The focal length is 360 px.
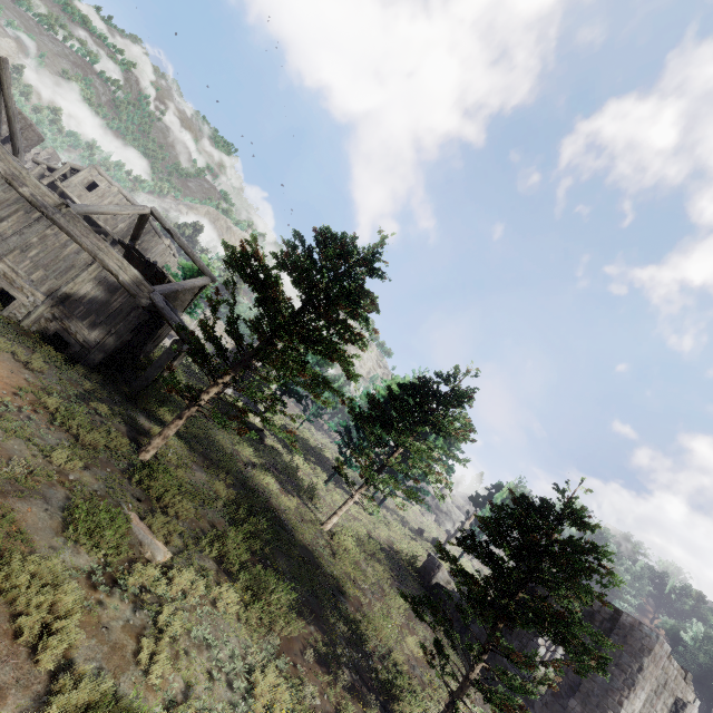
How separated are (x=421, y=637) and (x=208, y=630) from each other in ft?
36.3

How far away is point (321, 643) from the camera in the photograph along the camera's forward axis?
379 inches

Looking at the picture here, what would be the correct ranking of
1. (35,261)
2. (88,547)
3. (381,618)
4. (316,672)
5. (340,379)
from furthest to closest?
1. (340,379)
2. (35,261)
3. (381,618)
4. (316,672)
5. (88,547)

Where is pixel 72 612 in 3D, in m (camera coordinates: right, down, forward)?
(-4.37, 3.94, 5.49)

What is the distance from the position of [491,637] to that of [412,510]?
40.7 metres

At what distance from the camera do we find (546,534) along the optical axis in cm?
947

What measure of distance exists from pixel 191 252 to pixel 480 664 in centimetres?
2136

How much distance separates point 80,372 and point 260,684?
11579 millimetres

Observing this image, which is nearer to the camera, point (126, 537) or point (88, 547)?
point (88, 547)

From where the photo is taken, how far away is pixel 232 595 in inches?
327

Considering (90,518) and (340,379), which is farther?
(340,379)

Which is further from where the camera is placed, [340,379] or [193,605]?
[340,379]

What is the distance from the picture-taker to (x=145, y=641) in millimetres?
6129

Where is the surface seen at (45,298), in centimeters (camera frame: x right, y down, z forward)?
(-1213, -228, 1389)

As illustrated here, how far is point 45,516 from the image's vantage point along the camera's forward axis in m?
6.55

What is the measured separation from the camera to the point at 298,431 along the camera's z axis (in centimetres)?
4259

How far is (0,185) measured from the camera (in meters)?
13.6

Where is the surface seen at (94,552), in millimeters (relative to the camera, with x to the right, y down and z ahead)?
(-4907, 3657, 6668)

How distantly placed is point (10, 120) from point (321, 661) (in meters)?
27.7

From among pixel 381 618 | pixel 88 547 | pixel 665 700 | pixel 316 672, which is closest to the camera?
pixel 88 547

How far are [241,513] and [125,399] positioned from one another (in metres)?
6.30

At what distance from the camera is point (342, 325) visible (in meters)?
13.3

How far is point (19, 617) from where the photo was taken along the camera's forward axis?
16.4 ft
